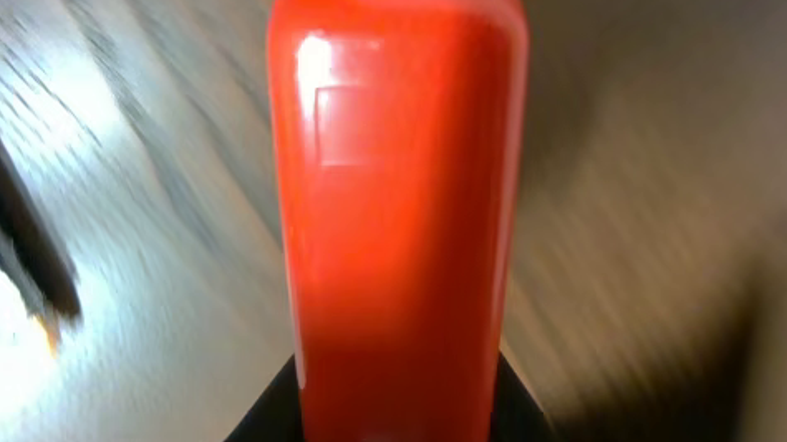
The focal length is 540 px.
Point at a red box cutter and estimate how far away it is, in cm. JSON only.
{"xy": [396, 42], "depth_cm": 5.0}
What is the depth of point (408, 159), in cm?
5.3
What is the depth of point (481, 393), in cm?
6.4
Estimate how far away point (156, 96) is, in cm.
15.2
